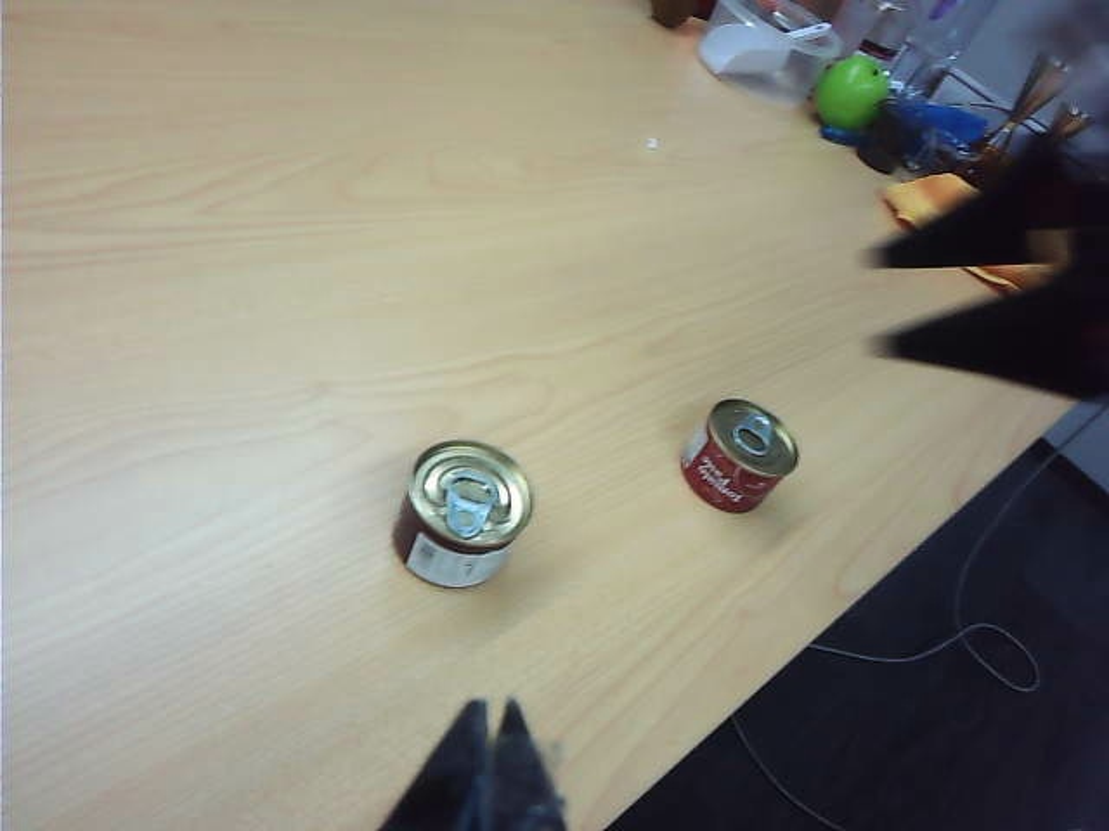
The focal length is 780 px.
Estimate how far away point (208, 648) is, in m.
0.292
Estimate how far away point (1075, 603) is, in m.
1.690
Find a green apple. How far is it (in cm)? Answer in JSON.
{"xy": [853, 85], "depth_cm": 92.0}
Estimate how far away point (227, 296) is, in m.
0.415
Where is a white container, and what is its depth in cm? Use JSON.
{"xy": [745, 38], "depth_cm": 91.8}
